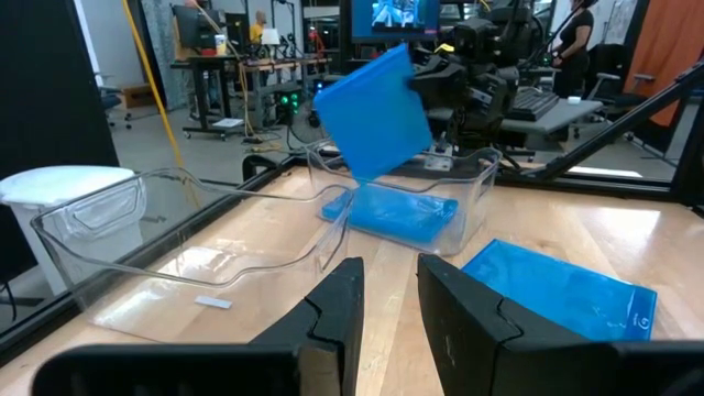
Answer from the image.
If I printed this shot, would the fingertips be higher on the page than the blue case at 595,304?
yes

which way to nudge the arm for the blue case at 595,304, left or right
right

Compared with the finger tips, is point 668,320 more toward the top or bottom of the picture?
bottom

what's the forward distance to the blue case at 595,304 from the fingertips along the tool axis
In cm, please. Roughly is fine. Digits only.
20

